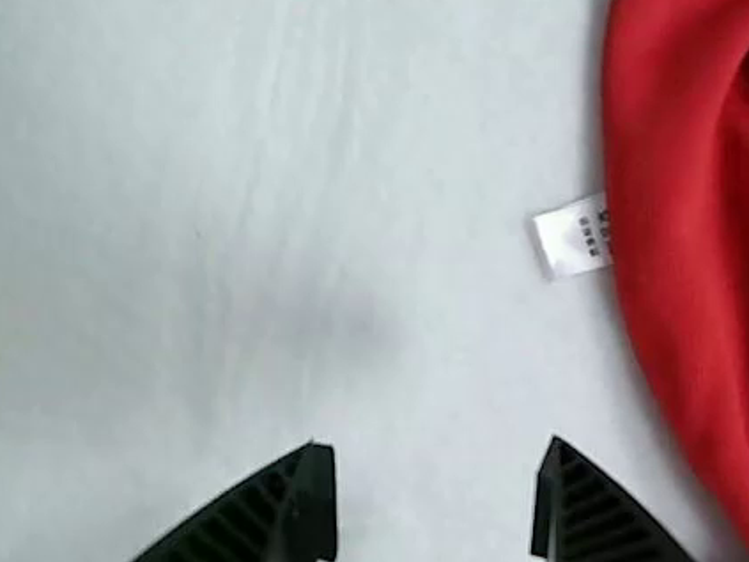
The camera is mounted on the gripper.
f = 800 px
[request] Give me the range from the camera to the small white label at pixel (576, 236).
1. 0.388 metres 2. 1.846 metres 3. 0.847 metres 4. 0.178 metres
[reply] 4.
[request] Is the breadth of the small white label at pixel (576, 236) smaller than 0.04 metres?
1. Yes 2. No
[reply] 1.
